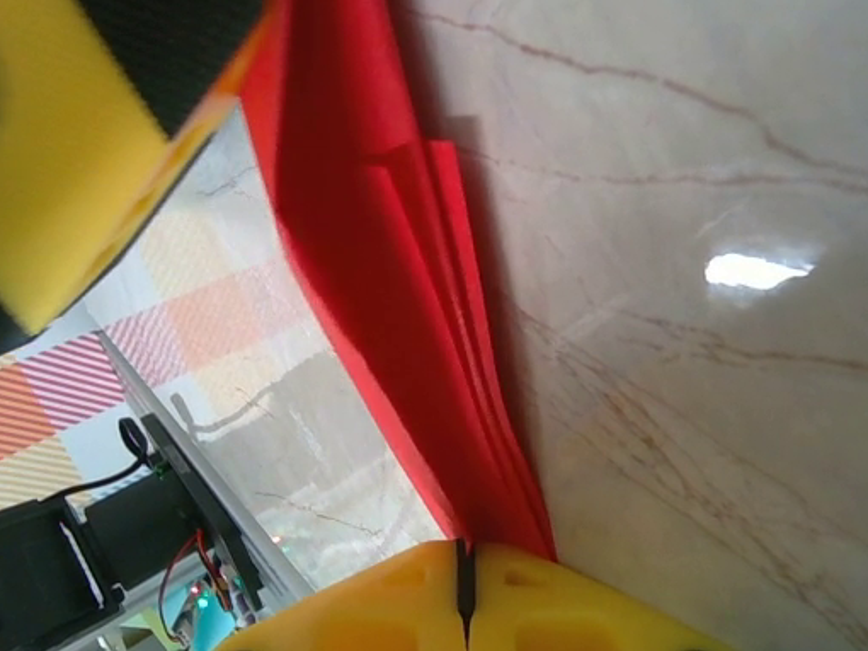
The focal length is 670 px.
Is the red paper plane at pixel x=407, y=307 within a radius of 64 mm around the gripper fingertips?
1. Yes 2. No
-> 1
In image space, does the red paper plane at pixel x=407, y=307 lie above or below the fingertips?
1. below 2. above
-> 2
